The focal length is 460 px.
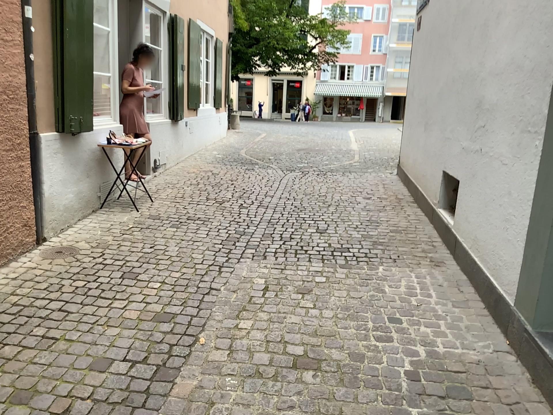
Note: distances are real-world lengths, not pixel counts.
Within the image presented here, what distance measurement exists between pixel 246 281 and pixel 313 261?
654 millimetres

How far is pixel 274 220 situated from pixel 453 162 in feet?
5.89

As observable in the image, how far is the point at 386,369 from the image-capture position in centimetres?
227

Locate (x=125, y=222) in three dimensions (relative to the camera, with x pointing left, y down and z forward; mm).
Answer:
(1394, 142, 4355)

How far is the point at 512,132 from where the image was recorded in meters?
2.71

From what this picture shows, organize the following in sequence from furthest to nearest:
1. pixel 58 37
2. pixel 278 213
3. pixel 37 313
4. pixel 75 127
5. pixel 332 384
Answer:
1. pixel 278 213
2. pixel 75 127
3. pixel 58 37
4. pixel 37 313
5. pixel 332 384

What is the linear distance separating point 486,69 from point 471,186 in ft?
2.76

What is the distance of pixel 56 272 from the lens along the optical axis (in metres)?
3.20

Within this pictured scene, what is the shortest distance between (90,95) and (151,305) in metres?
2.19

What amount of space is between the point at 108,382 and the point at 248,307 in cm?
99

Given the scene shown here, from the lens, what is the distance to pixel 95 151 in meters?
4.48

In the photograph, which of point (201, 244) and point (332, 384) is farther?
point (201, 244)

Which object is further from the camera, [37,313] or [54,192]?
[54,192]

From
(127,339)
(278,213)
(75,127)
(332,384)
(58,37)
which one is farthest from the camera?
(278,213)

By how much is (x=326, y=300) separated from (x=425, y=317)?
0.61 metres

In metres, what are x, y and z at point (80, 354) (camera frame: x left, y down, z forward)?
(0.97, 0.74, 2.31)

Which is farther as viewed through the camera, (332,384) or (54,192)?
(54,192)

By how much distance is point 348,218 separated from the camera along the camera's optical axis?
4820 mm

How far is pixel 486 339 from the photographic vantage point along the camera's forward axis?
8.44ft

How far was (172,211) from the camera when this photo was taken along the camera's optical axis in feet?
15.8

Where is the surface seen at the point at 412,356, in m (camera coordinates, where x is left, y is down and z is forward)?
(-0.73, 0.77, 2.38)

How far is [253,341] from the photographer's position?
2480mm

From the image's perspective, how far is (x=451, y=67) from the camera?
4320mm
